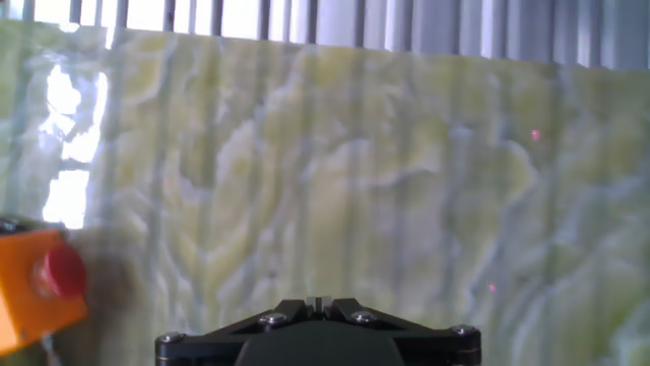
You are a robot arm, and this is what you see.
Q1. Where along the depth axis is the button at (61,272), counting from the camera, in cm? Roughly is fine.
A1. 32 centimeters.

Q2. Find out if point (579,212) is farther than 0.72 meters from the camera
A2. Nope.

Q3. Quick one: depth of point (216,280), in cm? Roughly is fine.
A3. 36 centimeters.

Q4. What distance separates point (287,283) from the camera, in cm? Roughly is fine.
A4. 36 centimeters.

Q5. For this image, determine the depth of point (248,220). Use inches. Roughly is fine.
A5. 14 inches.

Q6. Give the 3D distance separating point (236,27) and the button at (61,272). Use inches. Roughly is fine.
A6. 9 inches.

